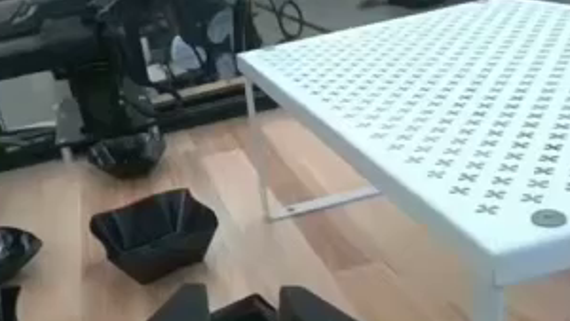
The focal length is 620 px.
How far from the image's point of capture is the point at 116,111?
28.00 inches

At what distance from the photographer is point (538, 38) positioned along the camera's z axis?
0.399 metres

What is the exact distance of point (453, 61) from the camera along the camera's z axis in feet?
1.248

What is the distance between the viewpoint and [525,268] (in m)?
0.191

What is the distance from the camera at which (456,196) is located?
0.224 metres

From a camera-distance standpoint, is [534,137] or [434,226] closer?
[434,226]

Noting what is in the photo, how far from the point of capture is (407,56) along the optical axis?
1.318 ft

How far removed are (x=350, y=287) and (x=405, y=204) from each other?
7.33 inches

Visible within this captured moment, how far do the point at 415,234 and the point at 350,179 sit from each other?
0.368 feet

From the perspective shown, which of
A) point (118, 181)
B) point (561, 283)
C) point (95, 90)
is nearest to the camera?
point (561, 283)

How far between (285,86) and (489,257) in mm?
209

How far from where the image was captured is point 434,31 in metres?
0.450

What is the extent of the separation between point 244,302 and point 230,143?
32.7 cm

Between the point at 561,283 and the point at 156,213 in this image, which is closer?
the point at 561,283

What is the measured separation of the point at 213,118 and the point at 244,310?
41.9 cm

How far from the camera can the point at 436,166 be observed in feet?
0.820

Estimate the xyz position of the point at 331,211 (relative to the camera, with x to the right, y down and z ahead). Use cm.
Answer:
(3.6, 4.3, 51.6)

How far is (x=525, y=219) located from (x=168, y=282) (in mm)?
296

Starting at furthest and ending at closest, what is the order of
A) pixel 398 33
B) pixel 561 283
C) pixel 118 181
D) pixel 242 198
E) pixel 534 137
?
pixel 118 181 > pixel 242 198 > pixel 398 33 > pixel 561 283 > pixel 534 137

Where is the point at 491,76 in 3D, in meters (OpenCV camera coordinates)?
(0.105, -0.043, 0.344)

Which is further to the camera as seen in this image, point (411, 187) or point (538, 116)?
point (538, 116)

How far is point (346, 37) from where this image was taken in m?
0.469

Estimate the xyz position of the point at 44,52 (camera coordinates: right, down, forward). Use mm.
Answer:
(-269, -122, 666)
